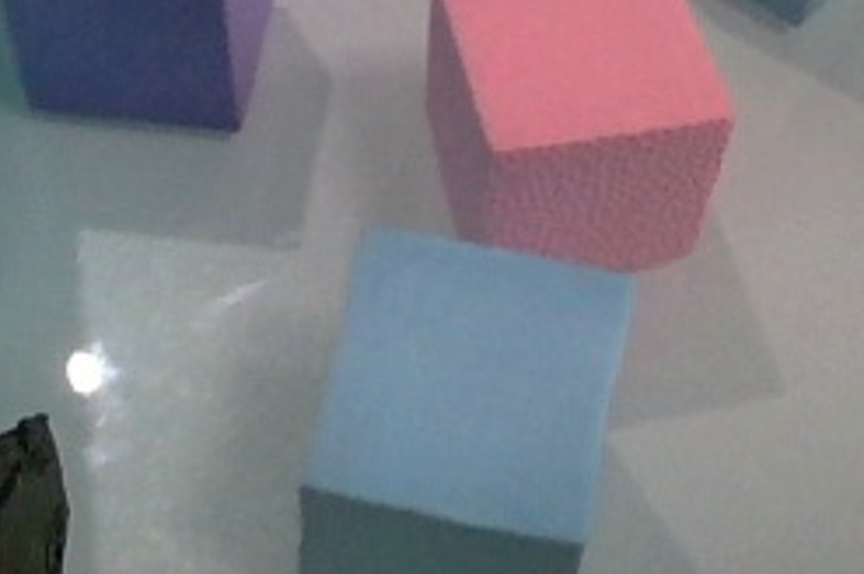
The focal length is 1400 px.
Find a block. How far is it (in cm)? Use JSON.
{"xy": [449, 491], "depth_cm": 26.0}
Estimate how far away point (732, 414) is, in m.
0.343
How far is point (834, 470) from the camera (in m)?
0.334
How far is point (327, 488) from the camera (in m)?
0.258
